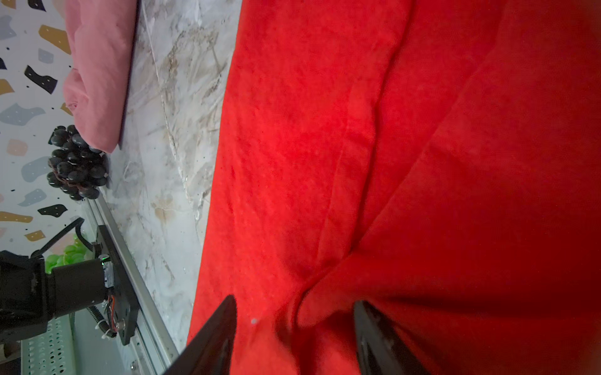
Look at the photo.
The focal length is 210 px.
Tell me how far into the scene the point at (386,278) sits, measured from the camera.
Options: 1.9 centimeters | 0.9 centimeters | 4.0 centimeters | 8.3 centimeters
8.3 centimeters

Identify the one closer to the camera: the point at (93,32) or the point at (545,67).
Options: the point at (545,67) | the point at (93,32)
the point at (545,67)

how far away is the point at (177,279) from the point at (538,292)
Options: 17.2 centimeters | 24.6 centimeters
24.6 centimeters

